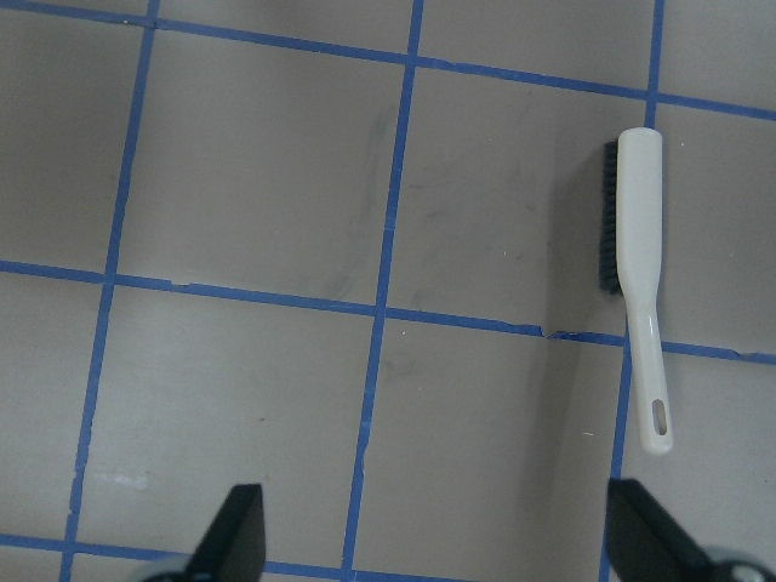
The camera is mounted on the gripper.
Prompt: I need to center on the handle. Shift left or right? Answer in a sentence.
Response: In this image, the handle sits on the gripper's right.

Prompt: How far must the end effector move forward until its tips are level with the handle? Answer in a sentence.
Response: Moving straight along its axis, the tool tip reaches the level of the handle after 29.3 cm.

